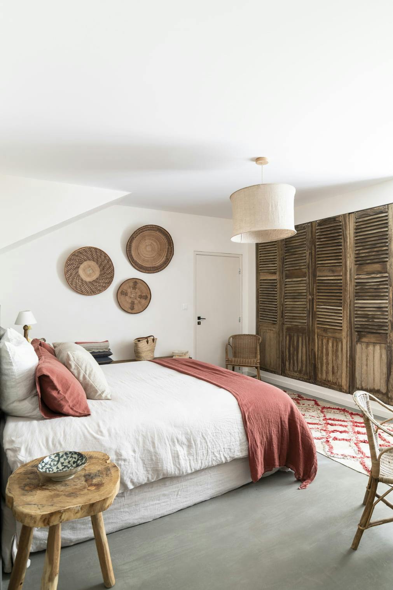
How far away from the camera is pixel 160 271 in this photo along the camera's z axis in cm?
508

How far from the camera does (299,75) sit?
200 centimetres

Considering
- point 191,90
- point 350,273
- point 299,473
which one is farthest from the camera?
point 350,273

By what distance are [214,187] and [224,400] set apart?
2.43 meters

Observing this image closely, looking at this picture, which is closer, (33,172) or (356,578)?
(356,578)

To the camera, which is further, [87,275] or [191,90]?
[87,275]

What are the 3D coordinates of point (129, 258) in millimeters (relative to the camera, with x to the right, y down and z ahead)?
(-884, -480, 4797)

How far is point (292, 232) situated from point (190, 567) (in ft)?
7.90

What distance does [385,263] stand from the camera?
12.8 ft

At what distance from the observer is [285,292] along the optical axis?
17.0 ft

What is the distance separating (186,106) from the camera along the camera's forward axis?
2.32 meters

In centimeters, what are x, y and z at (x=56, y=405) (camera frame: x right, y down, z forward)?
(-78, 62, 204)

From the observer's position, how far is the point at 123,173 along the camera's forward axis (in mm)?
3533

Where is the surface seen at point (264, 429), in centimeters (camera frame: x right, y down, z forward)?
(47, 93, 251)

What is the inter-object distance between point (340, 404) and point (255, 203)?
2871 mm

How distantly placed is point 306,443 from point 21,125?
301 centimetres

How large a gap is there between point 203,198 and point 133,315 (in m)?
1.78

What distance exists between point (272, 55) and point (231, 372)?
2.36 meters

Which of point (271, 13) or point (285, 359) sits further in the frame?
point (285, 359)

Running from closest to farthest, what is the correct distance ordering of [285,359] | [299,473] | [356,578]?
[356,578], [299,473], [285,359]

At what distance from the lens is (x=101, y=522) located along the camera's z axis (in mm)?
1625

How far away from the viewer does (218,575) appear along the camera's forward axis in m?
1.75

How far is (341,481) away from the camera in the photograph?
2604mm
